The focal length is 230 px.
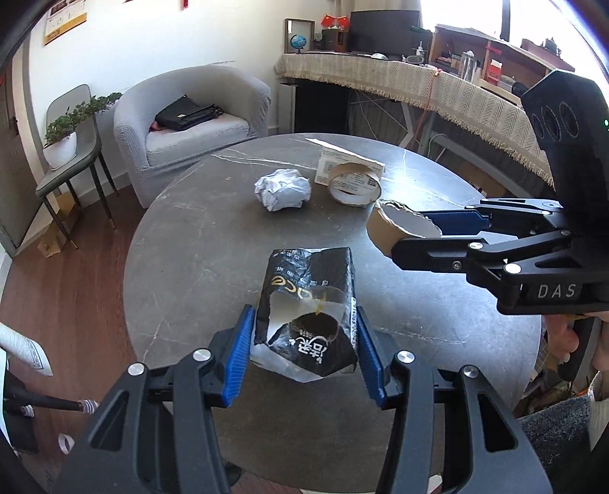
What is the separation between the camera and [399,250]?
12.2cm

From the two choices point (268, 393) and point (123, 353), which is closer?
point (268, 393)

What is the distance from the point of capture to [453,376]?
67 mm

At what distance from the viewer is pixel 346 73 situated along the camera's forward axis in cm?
91.0

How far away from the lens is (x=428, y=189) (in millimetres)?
283

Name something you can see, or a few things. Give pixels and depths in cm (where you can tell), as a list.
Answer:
- long cloth-covered counter [438,87]: 59.2 cm
- round grey table [198,266]: 17.9 cm
- potted plant [61,141]
- torn black tissue pack [308,304]: 10.7 cm
- grey armchair [190,125]: 90.3 cm
- crumpled white paper ball [284,188]: 19.7 cm

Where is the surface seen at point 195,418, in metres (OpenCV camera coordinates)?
(-0.029, 0.046, 0.047)

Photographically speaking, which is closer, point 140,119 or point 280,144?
point 280,144

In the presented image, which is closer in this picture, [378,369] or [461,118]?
[378,369]

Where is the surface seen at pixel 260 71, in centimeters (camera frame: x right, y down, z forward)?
(-29.0, -124.6, 124.2)

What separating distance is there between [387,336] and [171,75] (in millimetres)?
1540

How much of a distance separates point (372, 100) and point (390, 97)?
664 mm

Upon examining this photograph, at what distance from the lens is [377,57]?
778 millimetres

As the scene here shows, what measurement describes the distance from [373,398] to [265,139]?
0.397 m

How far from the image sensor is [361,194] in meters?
0.228

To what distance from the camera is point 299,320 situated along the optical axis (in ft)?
0.333

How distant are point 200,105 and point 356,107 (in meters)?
1.088

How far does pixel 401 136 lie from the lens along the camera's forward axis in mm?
1277
